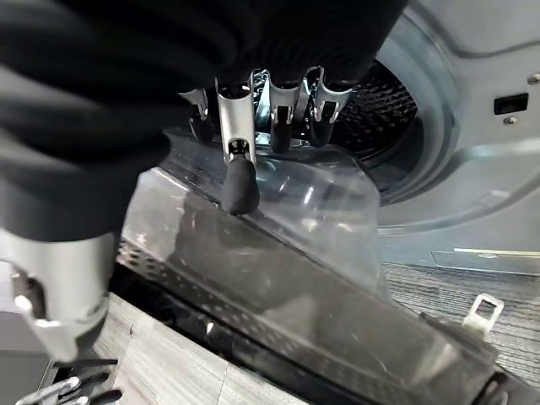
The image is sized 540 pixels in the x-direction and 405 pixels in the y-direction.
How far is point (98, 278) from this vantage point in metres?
0.061

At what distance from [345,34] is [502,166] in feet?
0.852

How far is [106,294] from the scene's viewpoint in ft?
0.223

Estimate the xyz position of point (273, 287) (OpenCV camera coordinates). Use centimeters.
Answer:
(0.5, 2.3, 8.4)

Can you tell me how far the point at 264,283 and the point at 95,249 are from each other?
0.048 meters

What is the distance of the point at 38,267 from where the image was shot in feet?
0.178

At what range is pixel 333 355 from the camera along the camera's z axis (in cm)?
7.8

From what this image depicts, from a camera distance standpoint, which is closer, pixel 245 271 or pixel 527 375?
pixel 245 271

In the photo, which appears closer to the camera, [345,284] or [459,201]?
[345,284]

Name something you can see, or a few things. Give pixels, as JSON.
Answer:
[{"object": "washer door", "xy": [278, 254]}, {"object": "drum", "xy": [384, 105]}]

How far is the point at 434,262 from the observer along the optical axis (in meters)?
0.502

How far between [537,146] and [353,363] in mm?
241

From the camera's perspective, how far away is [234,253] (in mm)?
87

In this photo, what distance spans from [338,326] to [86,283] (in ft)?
0.228

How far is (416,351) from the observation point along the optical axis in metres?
0.083

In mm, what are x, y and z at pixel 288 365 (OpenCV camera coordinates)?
(8, 41, 72)

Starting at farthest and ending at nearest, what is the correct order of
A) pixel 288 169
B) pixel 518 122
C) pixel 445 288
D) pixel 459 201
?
pixel 445 288 → pixel 459 201 → pixel 518 122 → pixel 288 169

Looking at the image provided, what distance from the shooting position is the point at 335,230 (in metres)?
0.117
